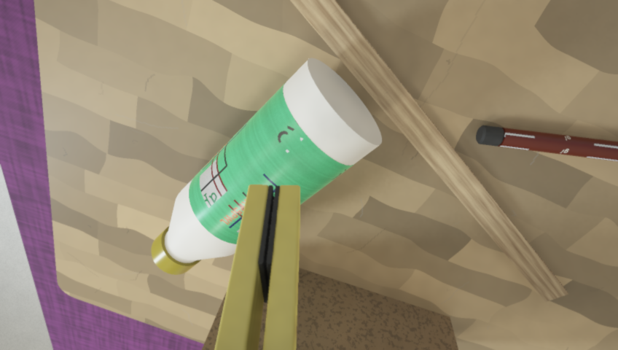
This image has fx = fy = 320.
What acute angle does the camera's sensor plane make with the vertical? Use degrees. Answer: 57°.
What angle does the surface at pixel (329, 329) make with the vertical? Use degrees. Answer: 0°.
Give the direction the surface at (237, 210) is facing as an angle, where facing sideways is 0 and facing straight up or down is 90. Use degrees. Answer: 89°.
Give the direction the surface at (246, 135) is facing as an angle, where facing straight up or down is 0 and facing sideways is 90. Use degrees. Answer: 61°.
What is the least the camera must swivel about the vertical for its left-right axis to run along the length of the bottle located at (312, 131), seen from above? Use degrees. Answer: 45°.
